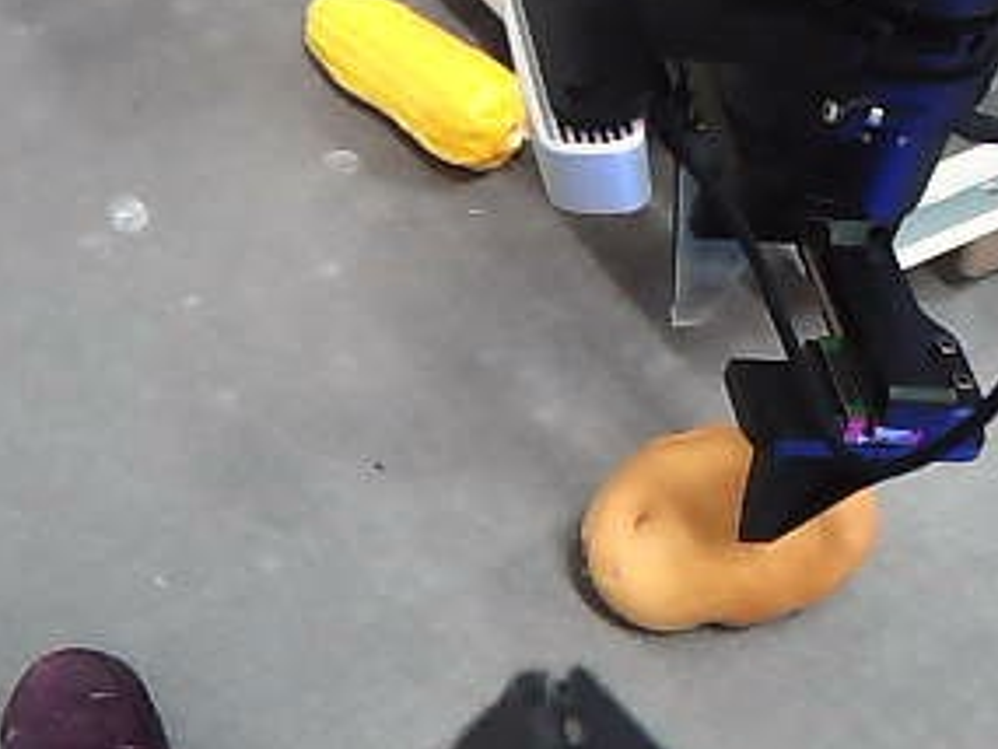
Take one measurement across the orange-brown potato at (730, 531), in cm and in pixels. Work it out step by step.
Physical size ≈ 6.3 cm
Edge pixels: (730, 428), (730, 624)
Size in the image = 624 - 428 = 196 px
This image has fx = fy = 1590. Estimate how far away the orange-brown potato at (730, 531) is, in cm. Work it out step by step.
Depth = focal length * physical size / size in the image = 1590 * 6.3 / 196 = 51.1 cm
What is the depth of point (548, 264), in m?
0.63
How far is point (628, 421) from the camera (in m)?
0.57
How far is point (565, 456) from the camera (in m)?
0.56
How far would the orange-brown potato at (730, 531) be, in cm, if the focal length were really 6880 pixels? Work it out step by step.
Depth = focal length * physical size / size in the image = 6880 * 6.3 / 196 = 221.1 cm
